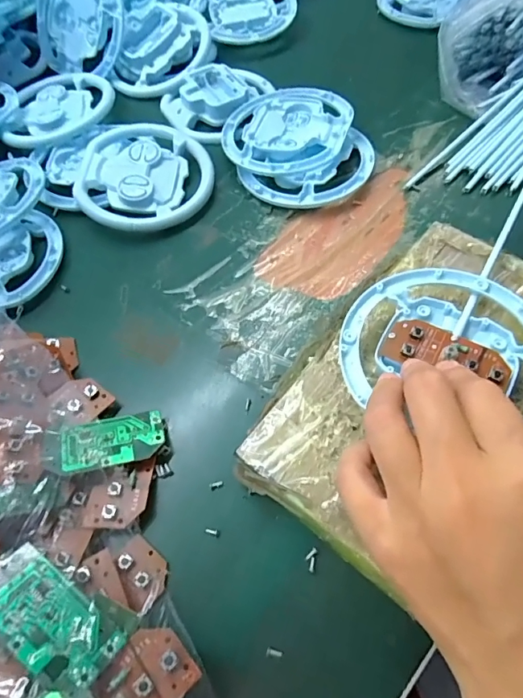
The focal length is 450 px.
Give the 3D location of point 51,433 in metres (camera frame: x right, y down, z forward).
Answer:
(-0.111, 0.045, 0.242)

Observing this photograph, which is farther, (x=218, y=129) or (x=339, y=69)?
(x=339, y=69)

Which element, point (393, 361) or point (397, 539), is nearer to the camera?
point (397, 539)

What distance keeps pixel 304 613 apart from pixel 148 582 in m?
0.074

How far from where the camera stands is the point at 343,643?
7.93 inches

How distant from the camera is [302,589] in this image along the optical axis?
0.212 m

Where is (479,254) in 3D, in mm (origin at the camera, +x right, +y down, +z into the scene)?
(138, -59, 284)

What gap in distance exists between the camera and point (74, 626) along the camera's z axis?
0.180m

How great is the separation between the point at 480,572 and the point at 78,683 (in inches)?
5.89

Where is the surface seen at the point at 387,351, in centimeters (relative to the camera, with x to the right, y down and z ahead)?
(6.6, 0.2, 23.2)

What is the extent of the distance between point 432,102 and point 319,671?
44.1 cm

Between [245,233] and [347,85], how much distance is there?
0.212 meters

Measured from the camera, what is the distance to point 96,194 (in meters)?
0.348

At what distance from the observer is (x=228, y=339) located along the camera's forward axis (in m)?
0.287

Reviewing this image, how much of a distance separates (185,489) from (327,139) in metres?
0.279

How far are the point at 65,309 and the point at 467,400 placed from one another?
0.254m

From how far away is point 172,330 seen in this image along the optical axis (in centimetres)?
29.5

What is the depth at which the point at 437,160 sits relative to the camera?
360mm

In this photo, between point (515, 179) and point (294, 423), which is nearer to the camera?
point (294, 423)

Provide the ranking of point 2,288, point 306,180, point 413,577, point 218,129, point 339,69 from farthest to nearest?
point 339,69 > point 218,129 > point 306,180 > point 2,288 > point 413,577

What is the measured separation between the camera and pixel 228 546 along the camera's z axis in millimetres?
223

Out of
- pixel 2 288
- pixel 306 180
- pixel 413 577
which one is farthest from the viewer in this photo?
pixel 306 180

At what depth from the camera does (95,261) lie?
1.064 feet
